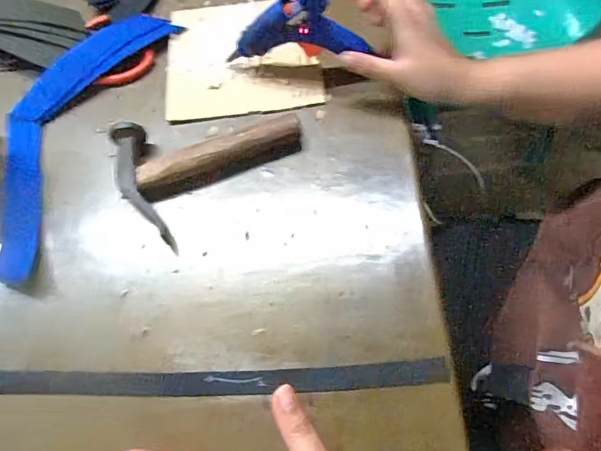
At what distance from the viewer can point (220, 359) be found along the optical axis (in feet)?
1.10

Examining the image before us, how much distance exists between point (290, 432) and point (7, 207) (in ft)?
1.07

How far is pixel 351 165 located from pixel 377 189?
0.112 feet

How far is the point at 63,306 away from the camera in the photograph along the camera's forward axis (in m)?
0.36

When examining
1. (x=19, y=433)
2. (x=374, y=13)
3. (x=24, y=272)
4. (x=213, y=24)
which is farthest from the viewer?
(x=213, y=24)

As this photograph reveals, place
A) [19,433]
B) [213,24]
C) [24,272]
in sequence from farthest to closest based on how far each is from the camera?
[213,24] → [24,272] → [19,433]

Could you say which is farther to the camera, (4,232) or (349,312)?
(4,232)

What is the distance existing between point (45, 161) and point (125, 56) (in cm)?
13.8

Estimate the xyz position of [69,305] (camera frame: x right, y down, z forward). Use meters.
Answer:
(-0.187, 0.065, 0.362)

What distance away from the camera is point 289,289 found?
1.173 ft

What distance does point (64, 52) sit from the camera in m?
0.47

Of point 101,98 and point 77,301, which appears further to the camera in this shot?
point 101,98

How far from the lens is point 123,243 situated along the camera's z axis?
0.39 metres

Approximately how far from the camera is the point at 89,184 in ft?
1.38

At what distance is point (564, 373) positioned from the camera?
1.058ft

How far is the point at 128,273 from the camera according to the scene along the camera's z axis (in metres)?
0.37

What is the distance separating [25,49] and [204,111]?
20.0 centimetres

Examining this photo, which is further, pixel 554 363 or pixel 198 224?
pixel 198 224

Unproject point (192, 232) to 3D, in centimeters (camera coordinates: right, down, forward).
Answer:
(-9.3, 0.6, 38.4)

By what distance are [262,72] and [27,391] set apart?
1.143ft

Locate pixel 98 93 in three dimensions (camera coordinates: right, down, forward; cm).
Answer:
(-20.9, -13.7, 46.3)

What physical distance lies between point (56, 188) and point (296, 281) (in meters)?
0.25

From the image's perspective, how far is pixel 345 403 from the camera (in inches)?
12.52
